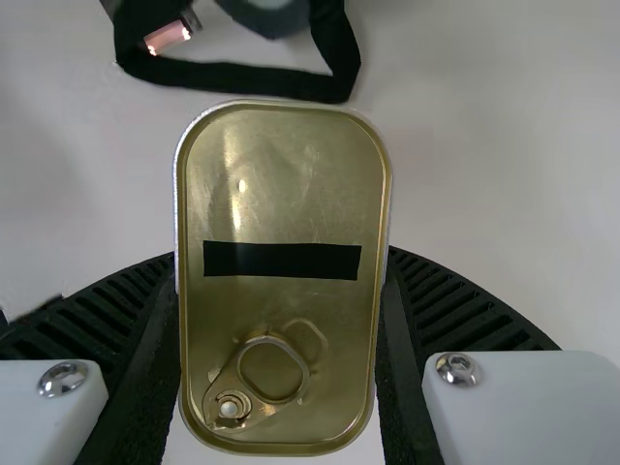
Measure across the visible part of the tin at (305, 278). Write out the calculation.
Real span ≈ 5.4 cm
Edges: (175, 278), (385, 278)
Apparent span = 385 - 175 = 210 px
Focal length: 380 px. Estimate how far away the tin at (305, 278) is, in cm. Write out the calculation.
Depth = focal length · real span / apparent span = 380 · 5.4 / 210 = 9.8 cm
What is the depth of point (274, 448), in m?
0.103
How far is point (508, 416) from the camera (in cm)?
5.6
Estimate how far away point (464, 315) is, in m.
0.083
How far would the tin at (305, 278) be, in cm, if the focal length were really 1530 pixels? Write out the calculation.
Depth = focal length · real span / apparent span = 1530 · 5.4 / 210 = 39.3 cm
